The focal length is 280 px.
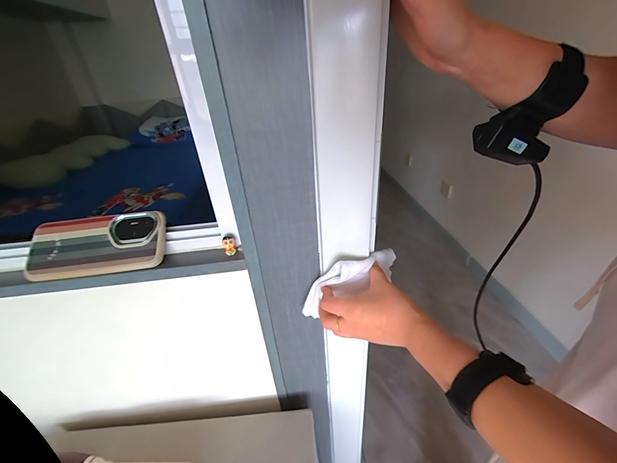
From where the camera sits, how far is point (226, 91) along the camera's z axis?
0.26 m

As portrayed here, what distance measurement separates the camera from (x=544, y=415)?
0.610 feet

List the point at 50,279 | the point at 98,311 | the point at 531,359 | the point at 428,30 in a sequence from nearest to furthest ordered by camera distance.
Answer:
the point at 428,30 < the point at 50,279 < the point at 98,311 < the point at 531,359

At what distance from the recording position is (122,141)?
4.925ft

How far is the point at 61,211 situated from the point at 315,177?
1240 mm

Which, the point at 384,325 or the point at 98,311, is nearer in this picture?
the point at 384,325

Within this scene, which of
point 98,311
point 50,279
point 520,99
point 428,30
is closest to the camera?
point 428,30

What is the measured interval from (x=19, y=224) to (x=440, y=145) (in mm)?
1714

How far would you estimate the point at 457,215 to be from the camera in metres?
1.36

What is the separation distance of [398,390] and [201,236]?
880 millimetres

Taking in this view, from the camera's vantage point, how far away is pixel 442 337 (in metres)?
0.26

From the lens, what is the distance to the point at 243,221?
331 mm

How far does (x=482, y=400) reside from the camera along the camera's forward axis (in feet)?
0.68

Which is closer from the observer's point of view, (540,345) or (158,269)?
(158,269)

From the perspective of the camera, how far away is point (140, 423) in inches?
18.46

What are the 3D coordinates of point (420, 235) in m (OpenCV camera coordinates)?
(0.675, 0.027, 1.676)

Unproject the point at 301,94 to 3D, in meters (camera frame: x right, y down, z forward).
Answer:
(-0.007, -0.132, 0.268)

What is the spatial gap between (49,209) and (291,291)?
1161 mm

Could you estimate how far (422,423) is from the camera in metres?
0.83

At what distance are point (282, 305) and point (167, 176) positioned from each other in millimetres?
1166

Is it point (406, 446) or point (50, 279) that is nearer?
point (50, 279)

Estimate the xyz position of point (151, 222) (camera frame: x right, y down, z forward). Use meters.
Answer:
(-0.207, -0.012, 0.368)

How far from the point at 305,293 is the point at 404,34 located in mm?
319
